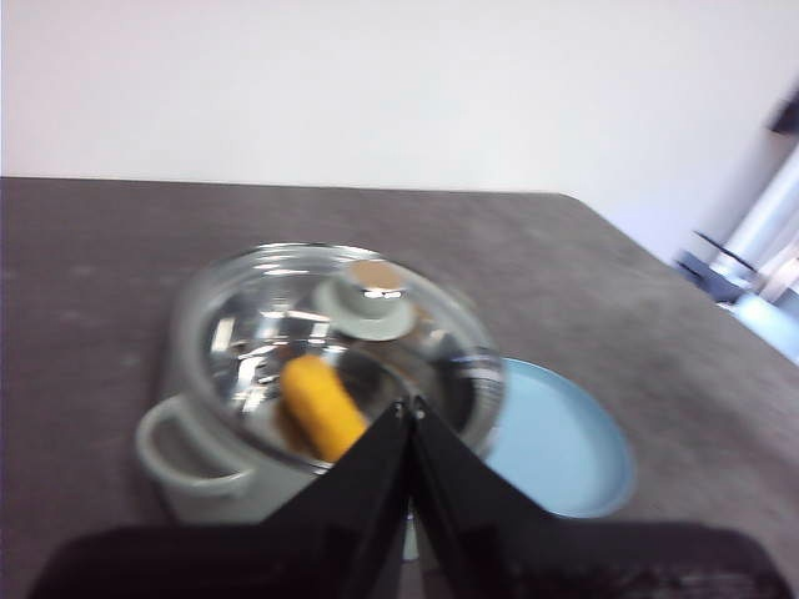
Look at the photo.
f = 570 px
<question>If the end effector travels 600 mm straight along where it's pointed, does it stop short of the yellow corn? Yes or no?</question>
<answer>no</answer>
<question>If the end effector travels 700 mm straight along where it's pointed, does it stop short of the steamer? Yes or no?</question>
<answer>no</answer>
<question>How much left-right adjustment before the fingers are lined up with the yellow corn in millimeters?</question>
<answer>Best guess: 69 mm left.</answer>
